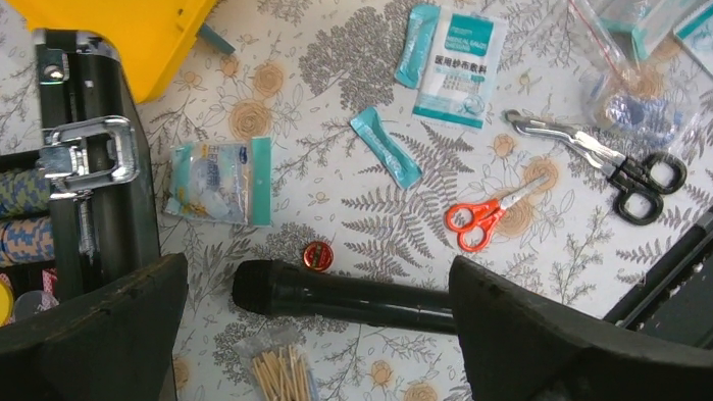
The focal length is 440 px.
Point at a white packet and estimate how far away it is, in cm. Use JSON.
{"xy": [457, 86], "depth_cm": 37.3}
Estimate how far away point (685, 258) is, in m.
0.352
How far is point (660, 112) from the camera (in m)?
0.356
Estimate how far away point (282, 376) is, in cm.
38.0
